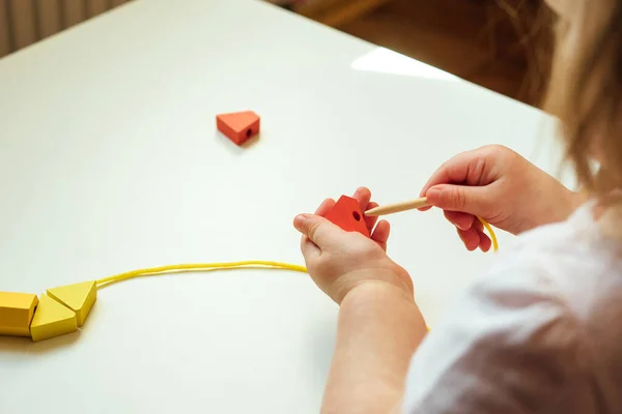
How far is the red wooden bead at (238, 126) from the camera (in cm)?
76.0
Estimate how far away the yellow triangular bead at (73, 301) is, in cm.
56.5
